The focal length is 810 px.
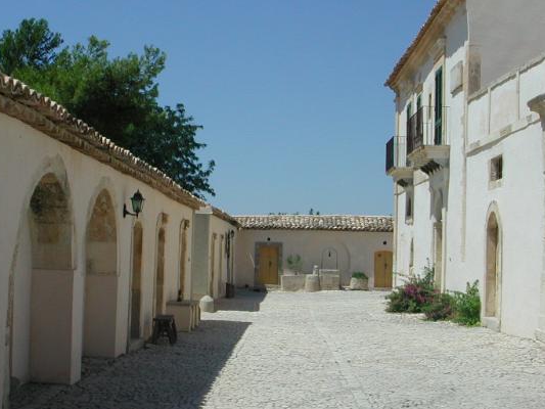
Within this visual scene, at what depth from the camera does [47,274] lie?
29.3 ft

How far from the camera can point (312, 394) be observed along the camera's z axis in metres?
9.02

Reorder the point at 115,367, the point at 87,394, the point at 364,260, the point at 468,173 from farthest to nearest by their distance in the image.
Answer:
the point at 364,260 > the point at 468,173 > the point at 115,367 > the point at 87,394

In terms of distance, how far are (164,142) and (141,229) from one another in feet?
68.9

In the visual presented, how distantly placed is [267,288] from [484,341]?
21938 millimetres

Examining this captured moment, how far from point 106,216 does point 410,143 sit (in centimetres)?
1490

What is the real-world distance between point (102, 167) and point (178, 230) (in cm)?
680

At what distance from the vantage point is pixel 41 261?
8.96 m

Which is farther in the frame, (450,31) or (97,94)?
(97,94)

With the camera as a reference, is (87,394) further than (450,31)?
No

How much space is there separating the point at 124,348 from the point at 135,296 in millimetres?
1273

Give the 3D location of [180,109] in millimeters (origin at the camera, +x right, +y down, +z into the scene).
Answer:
(-3864, -3967, 34249)

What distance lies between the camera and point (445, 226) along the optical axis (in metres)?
20.6

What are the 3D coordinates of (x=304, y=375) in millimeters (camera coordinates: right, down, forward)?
(406, 2193, 10366)

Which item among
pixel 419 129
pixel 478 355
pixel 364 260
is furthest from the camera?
pixel 364 260

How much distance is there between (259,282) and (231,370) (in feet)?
87.2

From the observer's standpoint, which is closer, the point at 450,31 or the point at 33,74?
the point at 450,31

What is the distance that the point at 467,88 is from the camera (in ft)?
59.7

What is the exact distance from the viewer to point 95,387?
9002mm

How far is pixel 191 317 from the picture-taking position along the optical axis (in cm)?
1567

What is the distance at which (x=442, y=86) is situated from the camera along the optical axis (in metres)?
20.9

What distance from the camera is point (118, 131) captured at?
30165 mm

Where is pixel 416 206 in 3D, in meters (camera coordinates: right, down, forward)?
(4.38, 0.05, 24.72)
